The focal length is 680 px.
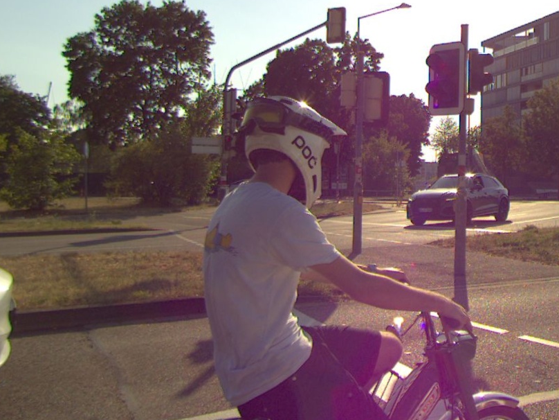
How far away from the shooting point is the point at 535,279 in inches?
330

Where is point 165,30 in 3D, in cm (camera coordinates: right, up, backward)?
(-1116, 1748, -7200)

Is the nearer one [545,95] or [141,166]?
[141,166]

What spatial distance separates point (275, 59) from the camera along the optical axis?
7015 cm

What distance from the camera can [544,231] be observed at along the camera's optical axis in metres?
12.8

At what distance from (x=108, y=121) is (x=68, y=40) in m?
8.72

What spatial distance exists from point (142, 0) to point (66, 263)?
68964 millimetres

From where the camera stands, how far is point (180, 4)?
75.1 meters

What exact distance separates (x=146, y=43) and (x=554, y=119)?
44.3m

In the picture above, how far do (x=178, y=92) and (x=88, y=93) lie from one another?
12.2 meters

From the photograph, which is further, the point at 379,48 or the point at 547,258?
the point at 379,48

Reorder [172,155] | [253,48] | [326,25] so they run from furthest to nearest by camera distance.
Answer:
[172,155] > [253,48] > [326,25]

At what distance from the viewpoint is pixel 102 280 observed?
871cm

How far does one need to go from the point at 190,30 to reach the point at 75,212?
162ft

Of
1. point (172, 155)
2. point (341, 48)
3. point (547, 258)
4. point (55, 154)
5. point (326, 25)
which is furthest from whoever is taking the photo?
point (341, 48)

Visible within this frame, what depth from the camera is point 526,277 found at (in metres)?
8.75

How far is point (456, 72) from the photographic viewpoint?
914 cm

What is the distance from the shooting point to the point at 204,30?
7664 centimetres

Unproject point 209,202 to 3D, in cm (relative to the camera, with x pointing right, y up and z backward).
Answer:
(-21, 2, -225)

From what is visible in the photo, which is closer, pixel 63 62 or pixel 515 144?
pixel 515 144

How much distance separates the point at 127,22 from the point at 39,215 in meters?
51.9

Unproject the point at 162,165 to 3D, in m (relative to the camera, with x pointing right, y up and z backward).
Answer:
(-5.05, 1.99, -32.34)

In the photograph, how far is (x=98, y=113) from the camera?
78791mm
